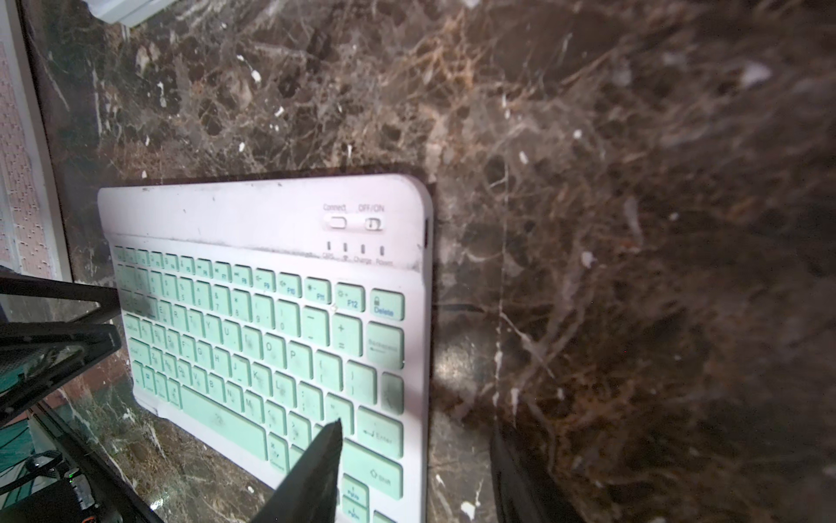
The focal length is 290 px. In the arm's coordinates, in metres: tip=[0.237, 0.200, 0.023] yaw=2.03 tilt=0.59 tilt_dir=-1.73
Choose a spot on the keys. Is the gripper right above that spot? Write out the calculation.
Keys: at (271, 325)
Spot straight below the gripper: (426, 422)
Error right in the image ≈ -0.076 m
Error up in the image ≈ 0.021 m
Image right, in the arm's axes = (cos(yaw), sin(yaw)) = (cos(2.03), sin(2.03)) = (-0.443, 0.896)
Image up, in the arm's axes = (-sin(yaw), cos(yaw)) = (-0.896, -0.443)
Move = error right × image right + error up × image up = -0.076 × (-0.443, 0.896) + 0.021 × (-0.896, -0.443) = (0.015, -0.077) m
Goal = tip + move = (0.237, 0.200) + (0.015, -0.077) = (0.252, 0.123) m
Distance to move = √(0.015² + (-0.077)²) = 0.078 m
Lined up (within 0.02 m)? 0.078 ≥ 0.02, so no
